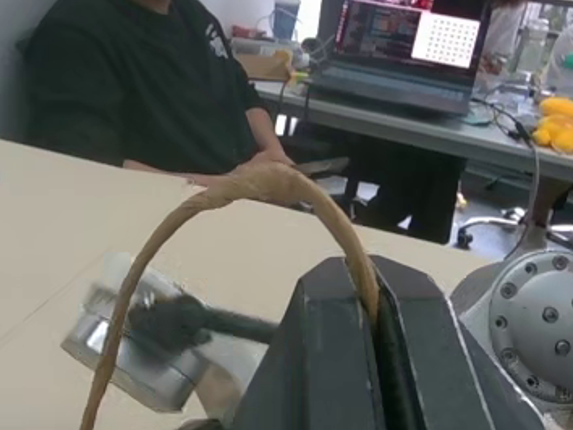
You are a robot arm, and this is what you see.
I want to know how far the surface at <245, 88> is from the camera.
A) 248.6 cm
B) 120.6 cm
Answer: B
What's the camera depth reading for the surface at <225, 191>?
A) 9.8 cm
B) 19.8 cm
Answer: A
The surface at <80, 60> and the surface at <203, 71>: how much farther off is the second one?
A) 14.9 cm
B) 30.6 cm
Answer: A
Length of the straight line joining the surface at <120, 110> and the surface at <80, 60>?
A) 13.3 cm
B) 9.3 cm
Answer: B
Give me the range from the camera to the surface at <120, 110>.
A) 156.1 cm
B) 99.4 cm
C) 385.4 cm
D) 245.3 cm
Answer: B
